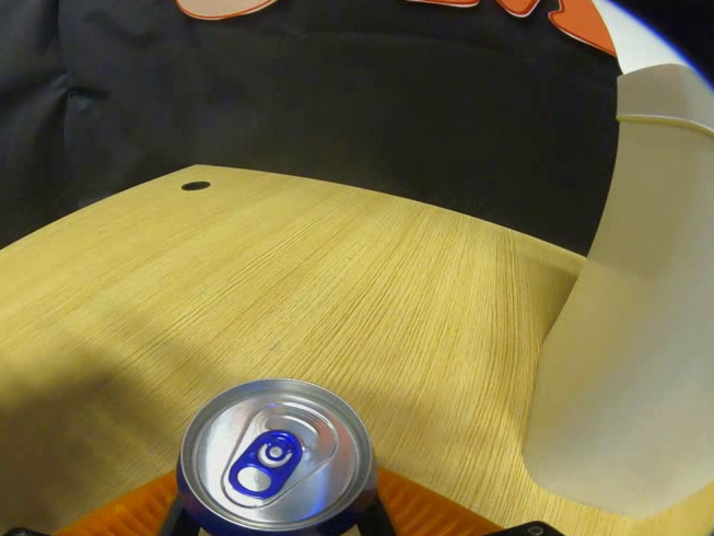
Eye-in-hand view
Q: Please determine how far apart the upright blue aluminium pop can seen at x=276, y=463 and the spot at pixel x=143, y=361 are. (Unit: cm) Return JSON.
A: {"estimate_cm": 18.6}
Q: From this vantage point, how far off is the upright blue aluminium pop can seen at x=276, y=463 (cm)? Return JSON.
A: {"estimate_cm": 8.9}
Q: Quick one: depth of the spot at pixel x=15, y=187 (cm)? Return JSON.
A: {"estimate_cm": 49.2}
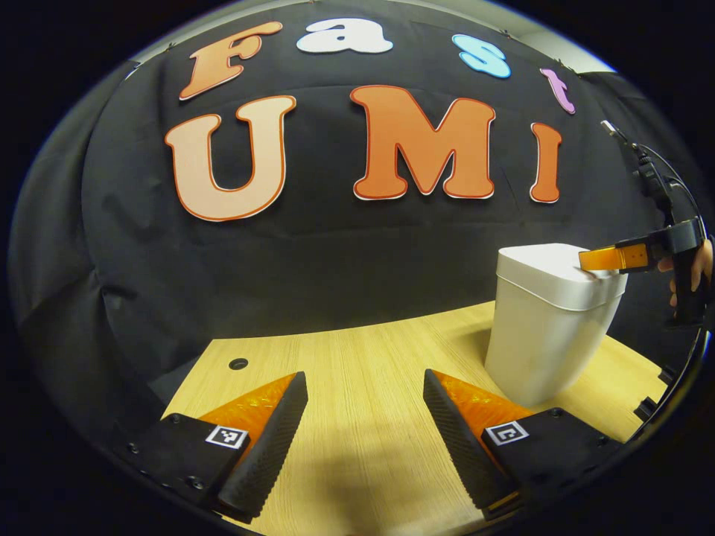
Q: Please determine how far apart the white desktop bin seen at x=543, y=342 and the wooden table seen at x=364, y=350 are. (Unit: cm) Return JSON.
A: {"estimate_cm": 40.3}
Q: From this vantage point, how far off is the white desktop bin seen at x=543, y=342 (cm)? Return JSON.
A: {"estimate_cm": 26.3}
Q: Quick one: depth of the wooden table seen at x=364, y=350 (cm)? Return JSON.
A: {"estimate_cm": 55.0}
